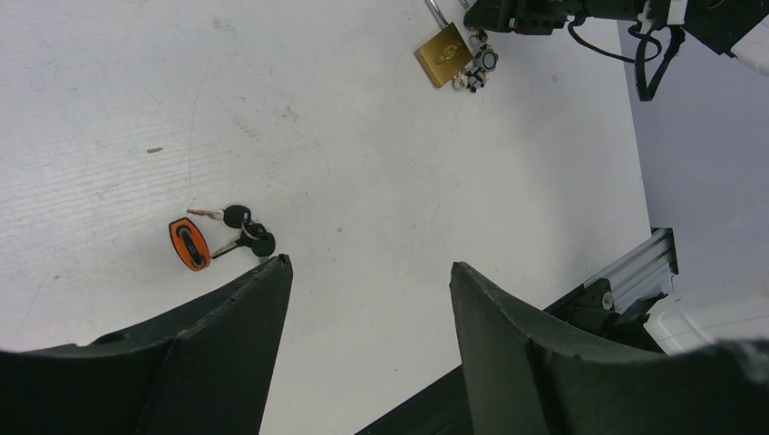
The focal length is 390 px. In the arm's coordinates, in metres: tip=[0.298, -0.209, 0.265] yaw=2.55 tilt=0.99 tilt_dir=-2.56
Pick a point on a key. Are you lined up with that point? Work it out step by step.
Key: pixel (236, 215)
Where the gripper would land if lowered straight down: (247, 238)
Error right in the image ≈ -0.009 m
Error up in the image ≈ 0.020 m
Image right, in the arm's axes = (cos(yaw), sin(yaw)) = (cos(2.55), sin(2.55)) = (-0.830, 0.558)
Image up, in the arm's axes = (-sin(yaw), cos(yaw)) = (-0.558, -0.830)
Move = error right × image right + error up × image up = -0.009 × (-0.830, 0.558) + 0.020 × (-0.558, -0.830) = (-0.004, -0.022) m
Goal = tip + move = (0.298, -0.209) + (-0.004, -0.022) = (0.294, -0.231) m
Length of the move = √((-0.004)² + (-0.022)²) = 0.022 m
Lined up (within 0.02 m)? 0.022 ≥ 0.02, so no
